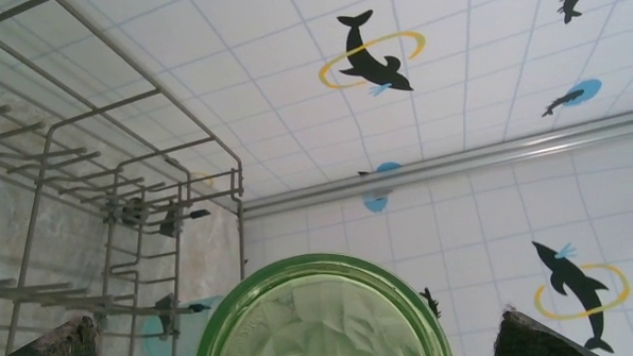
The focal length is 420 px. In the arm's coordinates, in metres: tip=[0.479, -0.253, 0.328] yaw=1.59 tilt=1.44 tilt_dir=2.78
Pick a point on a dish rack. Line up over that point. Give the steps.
Dish rack: at (84, 166)
Going straight down, the gripper lands: left of the picture
Gap right in the picture ~ 0.146 m
Gap up in the picture ~ 0.287 m
Picture right, in the arm's axes = (cos(yaw), sin(yaw)) = (cos(1.59), sin(1.59)) = (-0.019, 1.000)
Picture up, in the arm's axes = (-sin(yaw), cos(yaw)) = (-1.000, -0.019)
Move = gap right * picture right + gap up * picture up = 0.146 * (-0.019, 1.000) + 0.287 * (-1.000, -0.019) = (-0.290, 0.141) m
Goal = tip + move = (0.479, -0.253) + (-0.290, 0.141) = (0.189, -0.112) m
Length of the move = sqrt((-0.290)**2 + 0.141**2) = 0.322 m
Lined up already (within 0.02 m)? 0.322 >= 0.02, so no
